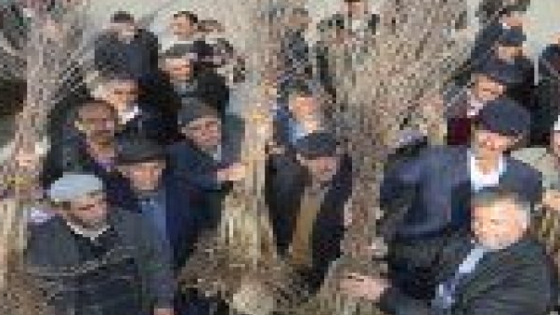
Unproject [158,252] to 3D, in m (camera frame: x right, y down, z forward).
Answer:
(-0.48, 0.37, 2.95)

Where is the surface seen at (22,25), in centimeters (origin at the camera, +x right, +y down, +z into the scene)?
(-265, -136, 754)

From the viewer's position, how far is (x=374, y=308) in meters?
3.25

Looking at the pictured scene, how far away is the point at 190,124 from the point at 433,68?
1162mm

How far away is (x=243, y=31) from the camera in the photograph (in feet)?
11.0

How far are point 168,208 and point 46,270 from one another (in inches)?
28.4

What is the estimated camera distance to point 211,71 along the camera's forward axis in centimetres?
526

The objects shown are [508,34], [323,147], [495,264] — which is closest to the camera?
[495,264]

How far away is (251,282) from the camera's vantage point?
3.39m

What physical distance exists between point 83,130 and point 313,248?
1.16 metres

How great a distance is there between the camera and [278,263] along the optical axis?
341 centimetres

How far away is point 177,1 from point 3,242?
41.5ft

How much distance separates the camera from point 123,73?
397 centimetres

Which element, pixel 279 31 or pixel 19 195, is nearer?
pixel 19 195

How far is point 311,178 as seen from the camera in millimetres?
3241

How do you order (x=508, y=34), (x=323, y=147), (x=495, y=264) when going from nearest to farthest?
(x=495, y=264), (x=323, y=147), (x=508, y=34)

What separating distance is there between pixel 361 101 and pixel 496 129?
57cm

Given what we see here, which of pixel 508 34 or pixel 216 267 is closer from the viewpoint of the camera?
pixel 216 267

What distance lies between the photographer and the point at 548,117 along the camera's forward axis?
4.75 m

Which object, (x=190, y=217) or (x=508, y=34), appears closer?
(x=190, y=217)

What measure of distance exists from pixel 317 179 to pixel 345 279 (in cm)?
50

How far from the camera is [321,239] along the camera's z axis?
133 inches

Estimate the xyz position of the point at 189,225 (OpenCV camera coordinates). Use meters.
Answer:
(-0.41, 0.31, 3.39)
